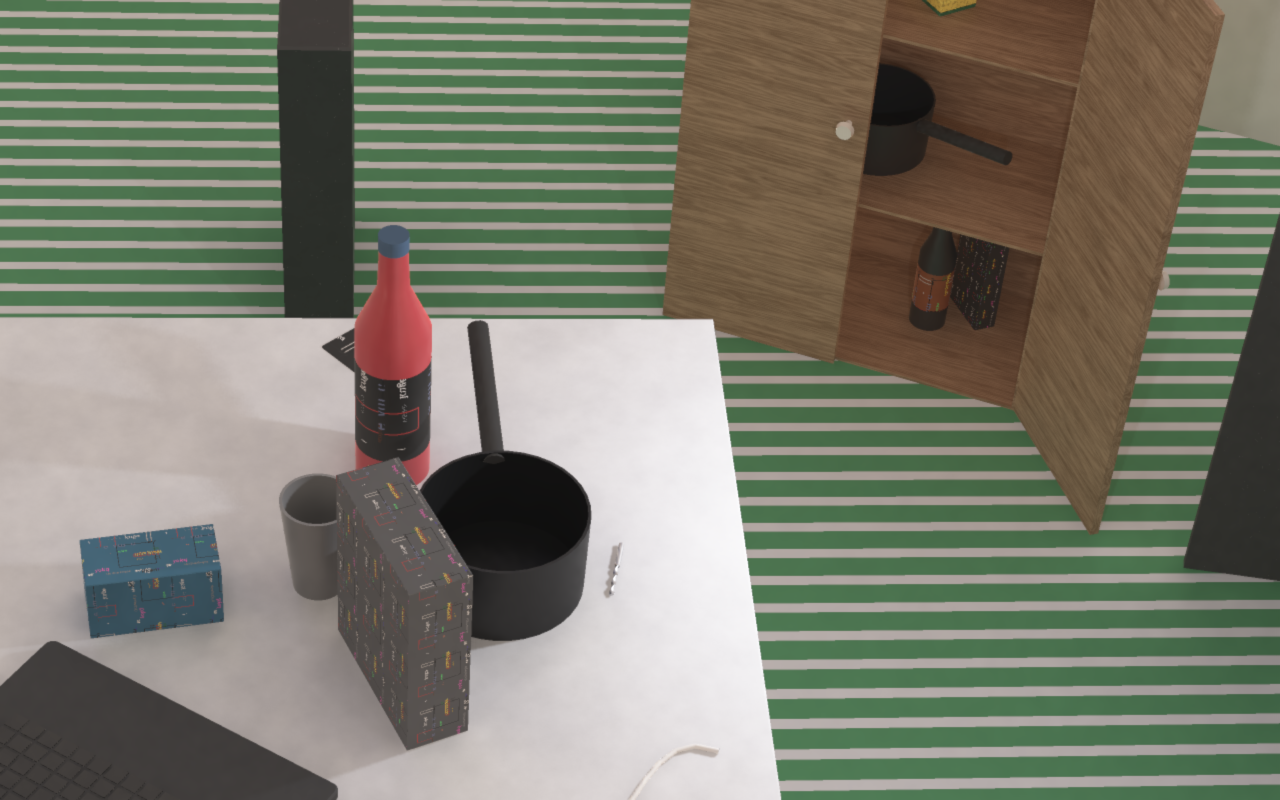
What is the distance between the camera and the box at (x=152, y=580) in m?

Roughly 2.57 m from the viewpoint.

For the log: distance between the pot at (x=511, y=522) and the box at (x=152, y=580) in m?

That's roughly 0.38 m.

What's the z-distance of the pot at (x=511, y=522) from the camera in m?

Estimated at 2.75 m.

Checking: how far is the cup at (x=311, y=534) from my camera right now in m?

Approximately 2.58 m.

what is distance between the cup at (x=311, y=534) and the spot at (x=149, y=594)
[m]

Best guess: 0.16 m.

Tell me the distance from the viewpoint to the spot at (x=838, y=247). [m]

4.22 m from the camera.

